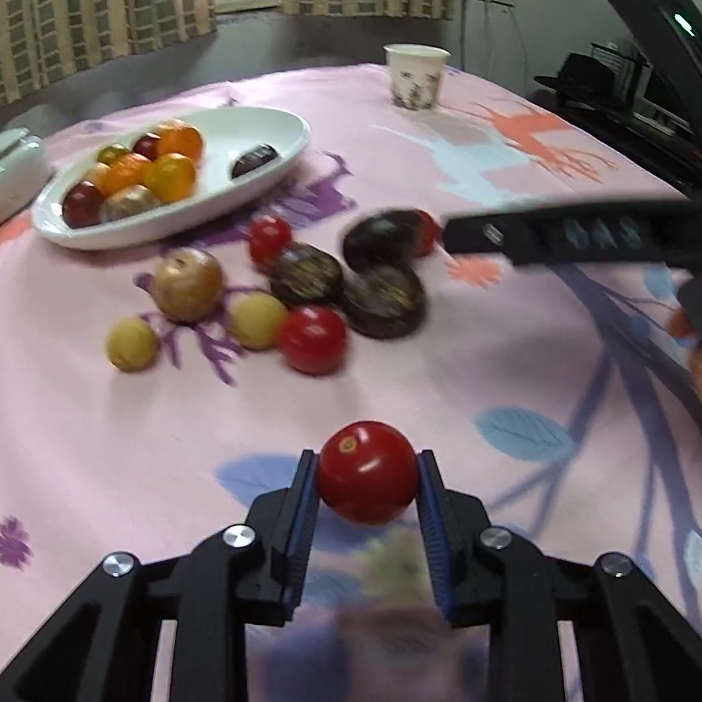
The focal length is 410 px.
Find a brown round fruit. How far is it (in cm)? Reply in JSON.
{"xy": [187, 288], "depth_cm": 18.4}
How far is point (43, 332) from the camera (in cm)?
19.5
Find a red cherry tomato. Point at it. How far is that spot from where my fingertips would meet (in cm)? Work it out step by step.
Where the fingertips would meet: at (364, 462), depth ~ 13.1 cm
Red cherry tomato: at (367, 467), depth ~ 10.3 cm
Forward = object depth - fingertip depth = 10.3 - 13.1 = -2.8 cm
Right of the fingertips ~ 0.1 cm
Down from the fingertips ~ -0.6 cm
Total distance = sqrt(forward**2 + right**2 + down**2) = sqrt((-2.8)**2 + 0.1**2 + (-0.6)**2) = 2.9 cm
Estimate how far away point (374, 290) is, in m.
0.19
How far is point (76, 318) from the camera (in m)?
0.20
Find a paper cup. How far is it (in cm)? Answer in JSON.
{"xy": [418, 68], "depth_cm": 36.0}
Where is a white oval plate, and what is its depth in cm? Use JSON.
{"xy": [231, 130], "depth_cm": 36.0}
